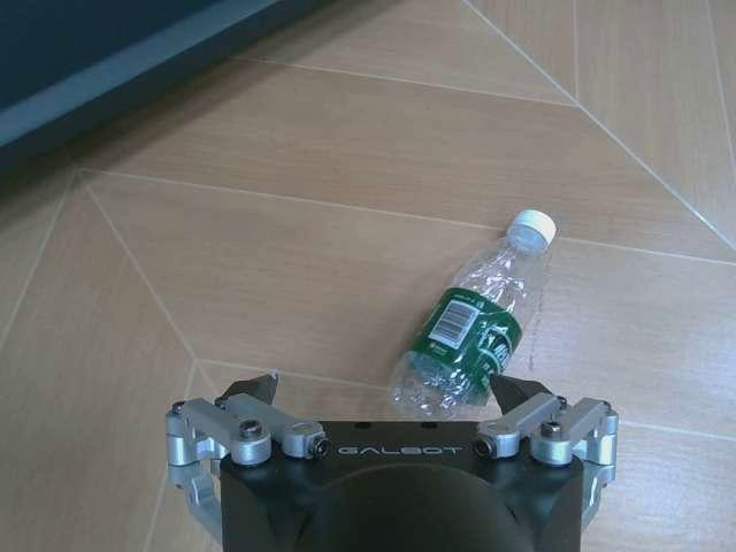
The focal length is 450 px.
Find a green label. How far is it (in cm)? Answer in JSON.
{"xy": [472, 334], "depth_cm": 27.8}
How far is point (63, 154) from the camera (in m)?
0.377
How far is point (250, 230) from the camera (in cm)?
36.0
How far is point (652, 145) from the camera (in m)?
0.401
